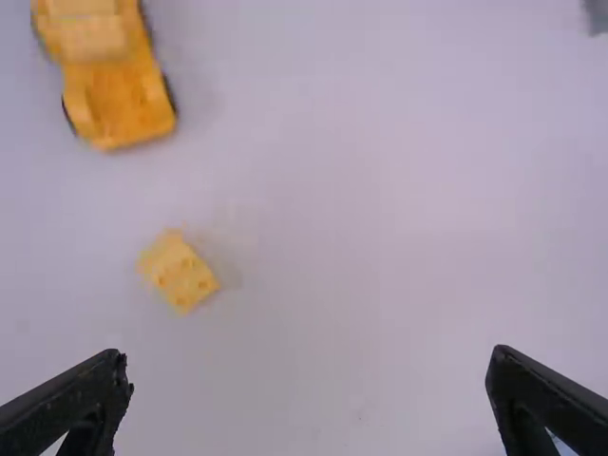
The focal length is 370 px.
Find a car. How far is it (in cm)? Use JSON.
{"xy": [117, 100], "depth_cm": 21.7}
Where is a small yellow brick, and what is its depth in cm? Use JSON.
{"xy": [169, 265], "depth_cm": 22.4}
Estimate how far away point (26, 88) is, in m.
0.225
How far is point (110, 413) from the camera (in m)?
0.088
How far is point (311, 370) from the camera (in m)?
0.271
